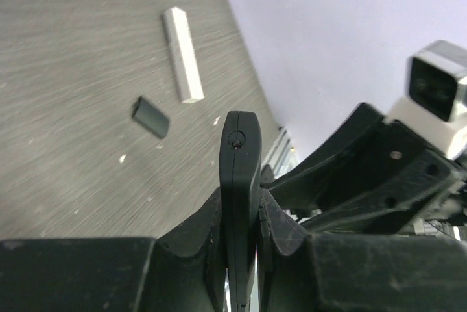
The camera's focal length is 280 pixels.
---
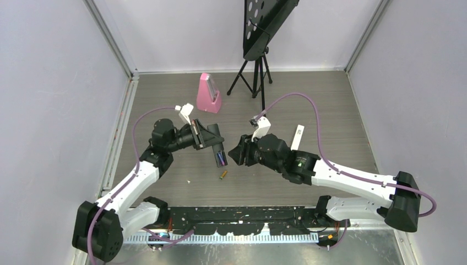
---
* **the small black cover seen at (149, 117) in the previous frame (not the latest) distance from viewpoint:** 0.384 m.
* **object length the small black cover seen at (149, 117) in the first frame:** 0.059 m.
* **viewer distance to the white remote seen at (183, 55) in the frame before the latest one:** 0.451 m.
